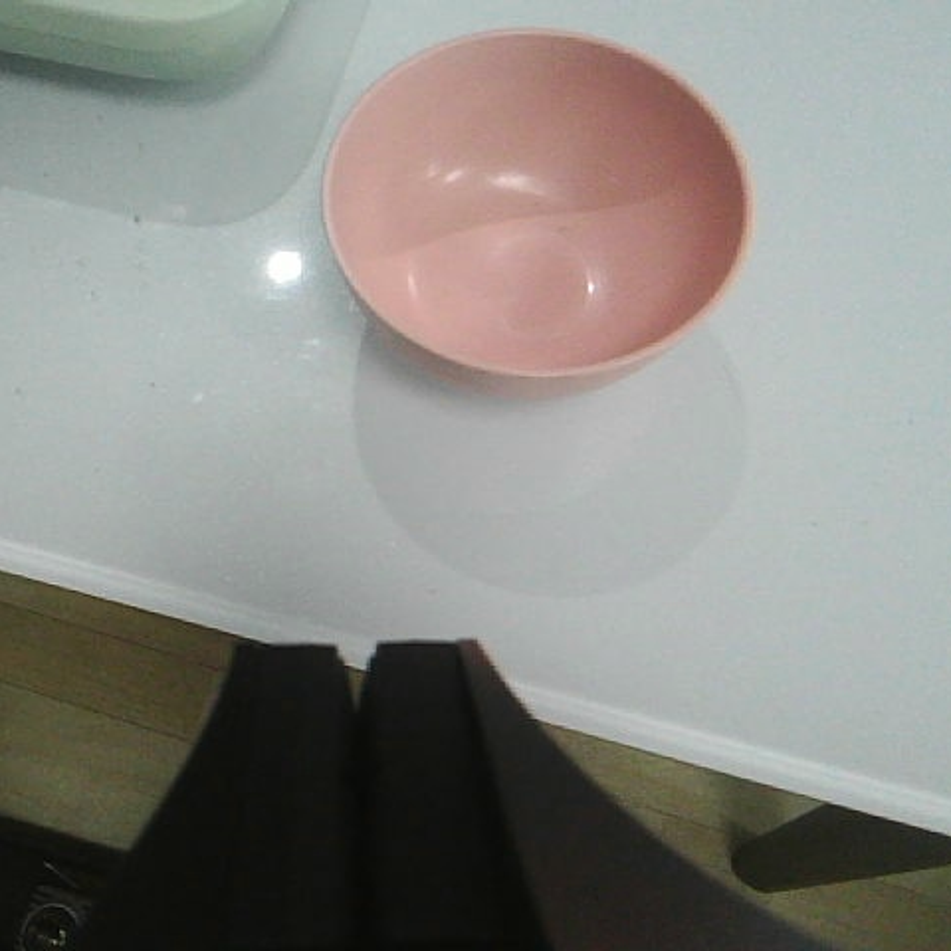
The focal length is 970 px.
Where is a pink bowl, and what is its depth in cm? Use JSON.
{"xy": [535, 199], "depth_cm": 36.6}
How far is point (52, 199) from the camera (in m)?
0.387
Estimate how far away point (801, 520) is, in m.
0.326
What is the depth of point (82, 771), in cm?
107.1
